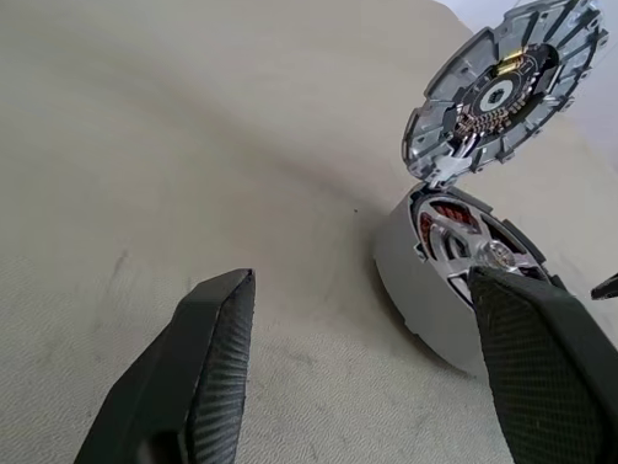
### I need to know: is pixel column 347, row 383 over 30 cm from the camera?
No.

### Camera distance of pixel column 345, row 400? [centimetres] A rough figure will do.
About 16 cm.

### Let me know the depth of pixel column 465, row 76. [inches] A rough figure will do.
Estimated at 7 in.

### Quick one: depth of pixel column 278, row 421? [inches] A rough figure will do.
Approximately 5 in.

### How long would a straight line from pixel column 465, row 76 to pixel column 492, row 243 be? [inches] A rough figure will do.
approx 3 in

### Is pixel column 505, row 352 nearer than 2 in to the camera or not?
No.

